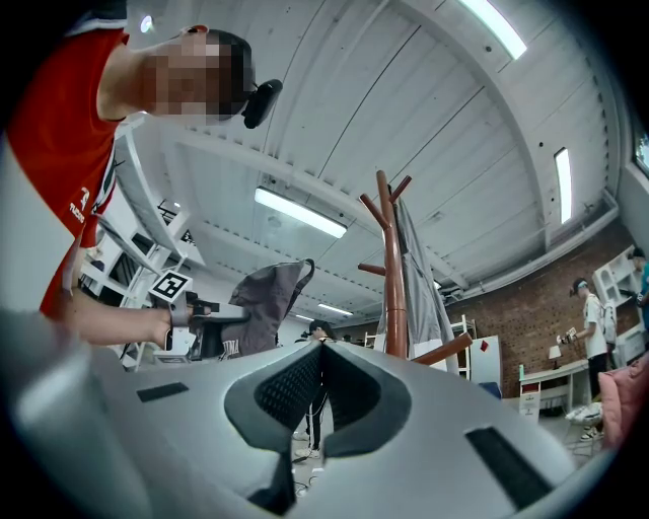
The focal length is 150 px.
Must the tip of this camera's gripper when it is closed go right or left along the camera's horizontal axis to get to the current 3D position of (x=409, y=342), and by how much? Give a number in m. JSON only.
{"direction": "right", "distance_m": 0.145}

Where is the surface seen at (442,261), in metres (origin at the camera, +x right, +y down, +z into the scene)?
(2.172, 0.042, 2.426)

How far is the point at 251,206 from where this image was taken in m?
2.271

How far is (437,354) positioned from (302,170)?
77.43 inches

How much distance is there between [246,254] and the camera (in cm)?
345.5

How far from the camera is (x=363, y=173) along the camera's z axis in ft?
5.178

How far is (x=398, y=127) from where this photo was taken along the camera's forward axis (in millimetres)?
1095

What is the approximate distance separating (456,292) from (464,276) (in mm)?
396

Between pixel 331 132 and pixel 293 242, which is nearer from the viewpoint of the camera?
pixel 331 132

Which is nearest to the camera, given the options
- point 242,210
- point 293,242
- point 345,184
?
point 345,184

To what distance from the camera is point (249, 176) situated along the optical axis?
1.819 m

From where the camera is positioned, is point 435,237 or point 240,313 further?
point 435,237

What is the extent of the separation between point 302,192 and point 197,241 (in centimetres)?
319.1

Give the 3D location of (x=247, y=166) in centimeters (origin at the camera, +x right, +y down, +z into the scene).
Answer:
(-100.1, -119.7, 169.4)

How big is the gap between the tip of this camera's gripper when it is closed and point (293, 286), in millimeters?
174

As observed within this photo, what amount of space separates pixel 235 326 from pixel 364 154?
177.3 centimetres

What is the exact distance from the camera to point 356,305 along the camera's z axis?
15.306 ft

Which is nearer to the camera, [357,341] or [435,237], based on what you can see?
[435,237]

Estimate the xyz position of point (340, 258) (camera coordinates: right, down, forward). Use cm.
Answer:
(30.5, 0.5, 305.1)

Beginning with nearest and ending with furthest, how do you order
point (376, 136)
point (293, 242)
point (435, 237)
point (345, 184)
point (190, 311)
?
point (190, 311), point (376, 136), point (345, 184), point (435, 237), point (293, 242)

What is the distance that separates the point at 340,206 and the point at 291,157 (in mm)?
815

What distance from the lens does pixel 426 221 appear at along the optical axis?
1.891 metres

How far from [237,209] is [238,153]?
3.705 feet

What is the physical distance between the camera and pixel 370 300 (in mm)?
4368

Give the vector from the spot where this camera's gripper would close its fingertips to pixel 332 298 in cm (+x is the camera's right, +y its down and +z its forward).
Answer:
(22.5, 117.0, 449.9)

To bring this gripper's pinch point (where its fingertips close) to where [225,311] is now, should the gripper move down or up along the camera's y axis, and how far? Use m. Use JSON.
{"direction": "down", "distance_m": 0.045}

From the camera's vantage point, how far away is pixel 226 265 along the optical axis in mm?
4187
